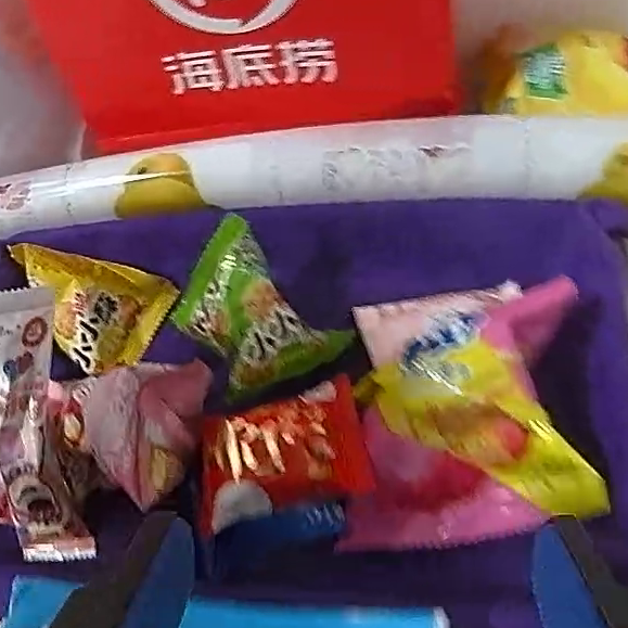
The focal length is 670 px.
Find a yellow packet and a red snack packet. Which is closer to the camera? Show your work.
Yellow packet: pixel (112, 309), depth ≈ 32.6 cm
Red snack packet: pixel (274, 457), depth ≈ 24.6 cm
Depths: 24.6 < 32.6
Closer: red snack packet
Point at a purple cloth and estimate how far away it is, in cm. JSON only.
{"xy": [335, 256], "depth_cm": 34.3}
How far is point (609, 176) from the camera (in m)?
0.307
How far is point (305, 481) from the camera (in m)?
0.245
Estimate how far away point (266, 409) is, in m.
0.261
